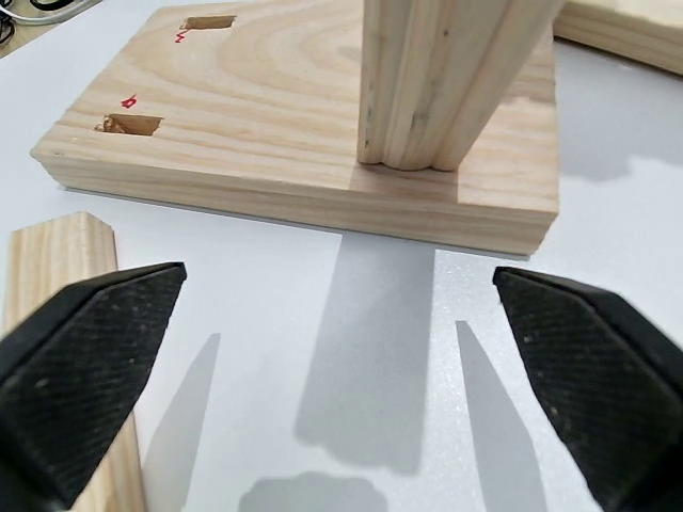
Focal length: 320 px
[INFO] point (378,152) distance to camera: 5 in.
[INFO] point (378,152) → point (589,287) length: 3 in.
[INFO] depth order point (196,111) vs point (398,286) - farther: Point (196,111).
[INFO] point-to-point distance point (398,286)–point (196,111): 5 in.
[INFO] viewer distance to point (589,287): 3 in.
